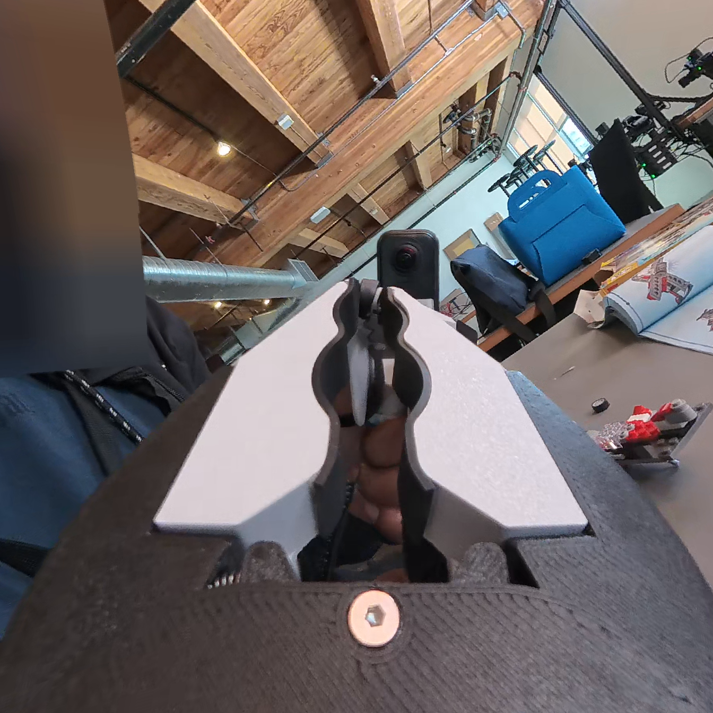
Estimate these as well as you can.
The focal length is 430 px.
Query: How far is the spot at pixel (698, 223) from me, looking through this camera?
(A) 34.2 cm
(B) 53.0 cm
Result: B
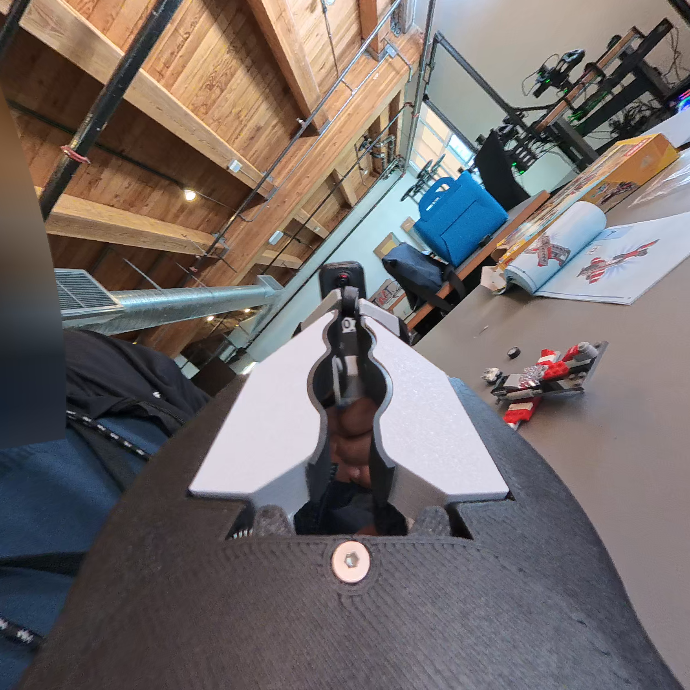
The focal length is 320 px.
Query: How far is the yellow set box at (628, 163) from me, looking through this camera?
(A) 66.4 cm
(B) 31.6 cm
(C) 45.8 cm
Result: C
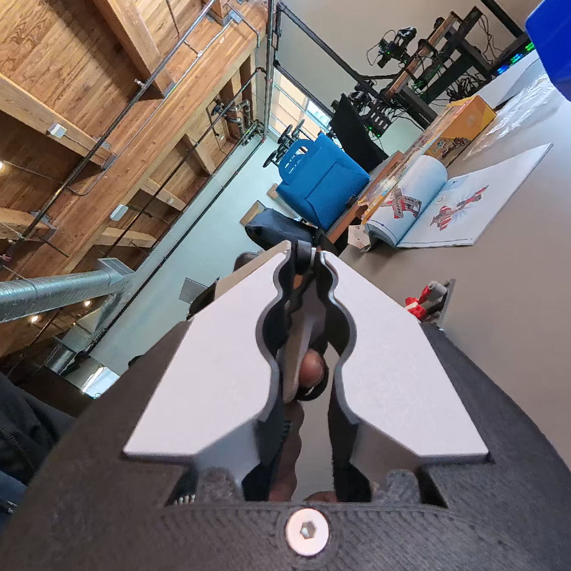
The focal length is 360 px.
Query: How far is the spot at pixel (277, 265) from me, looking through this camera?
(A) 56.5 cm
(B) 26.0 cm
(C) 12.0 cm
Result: C
